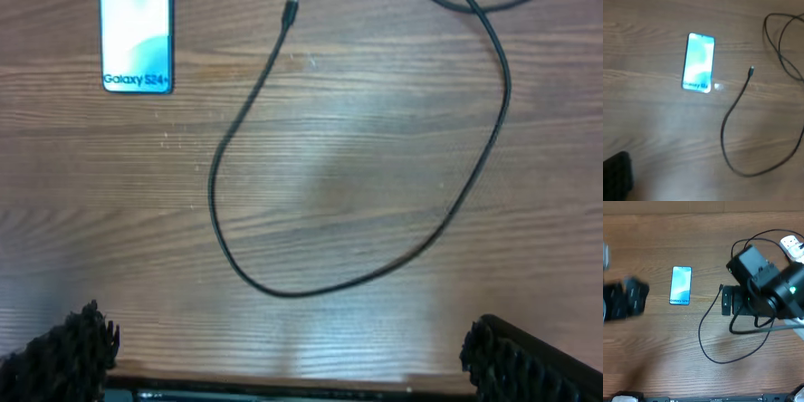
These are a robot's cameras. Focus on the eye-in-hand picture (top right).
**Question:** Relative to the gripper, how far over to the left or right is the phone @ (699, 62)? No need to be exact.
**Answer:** 4 cm left

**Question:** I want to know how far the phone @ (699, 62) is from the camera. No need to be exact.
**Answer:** About 53 cm

